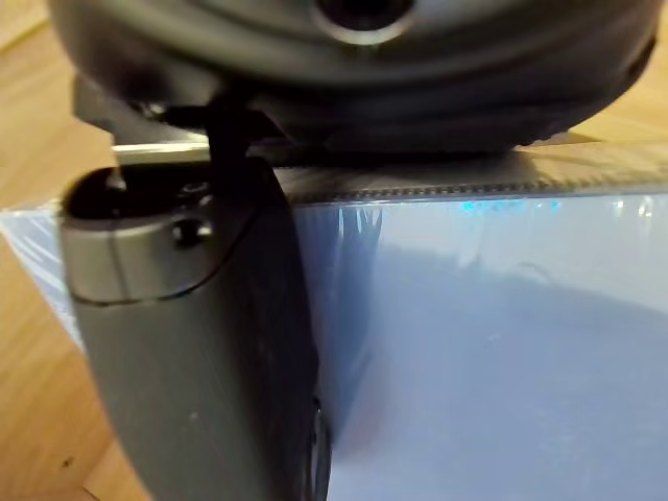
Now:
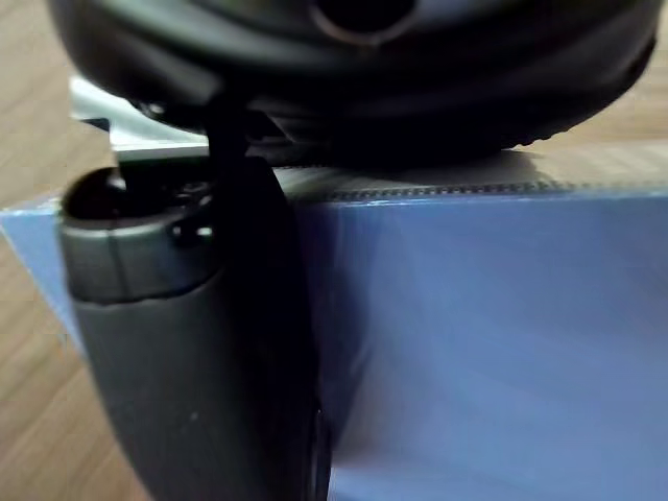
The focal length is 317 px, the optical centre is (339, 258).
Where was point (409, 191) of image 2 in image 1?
moved
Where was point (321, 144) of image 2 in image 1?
on the gripper
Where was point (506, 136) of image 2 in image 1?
on the gripper
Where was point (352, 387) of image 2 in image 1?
moved
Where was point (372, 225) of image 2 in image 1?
moved
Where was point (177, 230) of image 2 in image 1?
on the gripper
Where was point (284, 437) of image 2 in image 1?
on the gripper
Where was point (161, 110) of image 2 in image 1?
on the gripper
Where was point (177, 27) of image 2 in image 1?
on the gripper
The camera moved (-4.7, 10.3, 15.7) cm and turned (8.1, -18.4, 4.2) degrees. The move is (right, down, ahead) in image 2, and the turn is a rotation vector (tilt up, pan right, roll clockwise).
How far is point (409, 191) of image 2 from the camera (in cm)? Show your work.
In image 1: it moved, so can't triangulate
Depth by eye ≈ 7.2 cm
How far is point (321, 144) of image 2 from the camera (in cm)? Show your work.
In image 1: it moves with the camera, so can't triangulate
Depth by eye ≈ 6.8 cm
